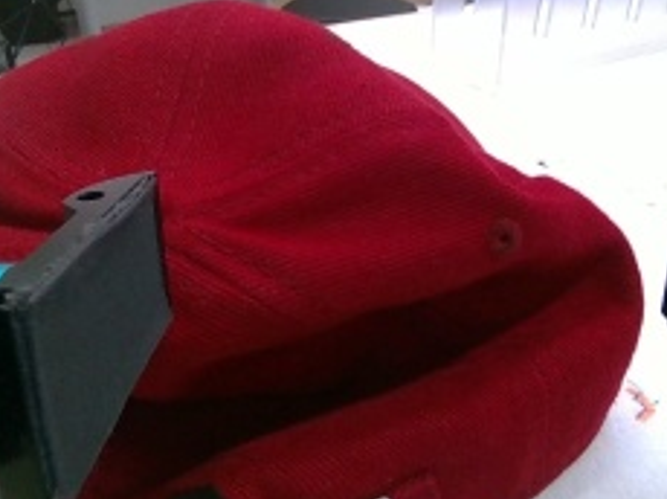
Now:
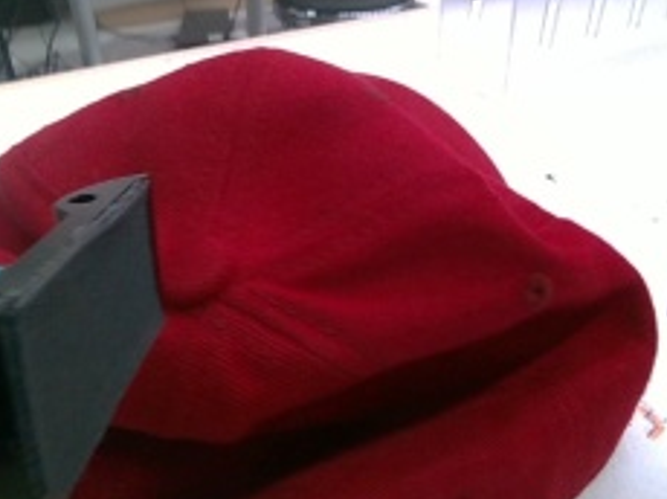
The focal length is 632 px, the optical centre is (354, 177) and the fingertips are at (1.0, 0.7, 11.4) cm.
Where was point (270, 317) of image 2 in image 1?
[204, 255]
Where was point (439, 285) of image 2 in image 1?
[395, 228]
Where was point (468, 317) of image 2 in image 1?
[427, 263]
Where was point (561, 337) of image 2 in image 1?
[538, 305]
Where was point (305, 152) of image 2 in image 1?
[259, 93]
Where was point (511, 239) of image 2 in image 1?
[475, 179]
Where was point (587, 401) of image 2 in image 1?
[565, 370]
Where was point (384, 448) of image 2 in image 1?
[336, 413]
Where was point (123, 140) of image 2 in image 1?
[72, 88]
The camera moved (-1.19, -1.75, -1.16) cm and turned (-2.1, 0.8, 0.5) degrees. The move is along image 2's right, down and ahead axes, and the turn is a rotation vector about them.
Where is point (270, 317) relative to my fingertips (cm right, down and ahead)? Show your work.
In image 1: (204, 255)
Lens distortion: small
With the camera's turn undone = (204, 255) rotated by (2.1, -0.8, -0.5) degrees = (196, 233)
Parallax in y = 233 − 317 = -84 px
Pixels from centre = 233 − 177 = 56 px
Depth = (focal length × move down − pixels from centre × move ahead) / parallax = (632 × (-1.75) − 56 × (-1.16)) / (-84) = (-1106 − (-64.96)) / (-84) = -1041.04 / (-84) = 12.4 cm
Right of the camera = (x − centre x) × depth / focal length = (270 − 354) × 12.4 / 632 = -1.6 cm
Down from the camera = (y − centre y) × depth / focal length = (317 − 177) × 12.4 / 632 = 2.7 cm
Offset = (right, down, depth) − fingertips = (-1.6, 2.7, 12.4) − (1.0, 0.7, 11.4) = (-2.6, 2.0, 1.0) cm
Would the fingertips close on that exact spot? no
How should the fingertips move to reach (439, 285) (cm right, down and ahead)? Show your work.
In image 1: (395, 228)
Lens distortion: small
With the camera's turn undone = (395, 228) rotated by (2.1, -0.8, -0.5) degrees = (386, 204)
Parallax in y = 204 − 285 = -81 px
Pixels from centre = 204 − 177 = 27 px
Depth = (focal length × move down − pixels from centre × move ahead) / parallax = (632 × (-1.75) − 27 × (-1.16)) / (-81) = (-1106 − (-31.32)) / (-81) = -1074.68 / (-81) = 13.3 cm
Right of the camera = (x − centre x) × depth / focal length = (439 − 354) × 13.3 / 632 = 1.8 cm
Down from the camera = (y − centre y) × depth / focal length = (285 − 177) × 13.3 / 632 = 2.3 cm
Offset = (right, down, depth) − fingertips = (1.8, 2.3, 13.3) − (1.0, 0.7, 11.4) = (0.8, 1.6, 1.9) cm
Would the fingertips close on that exact spot? no
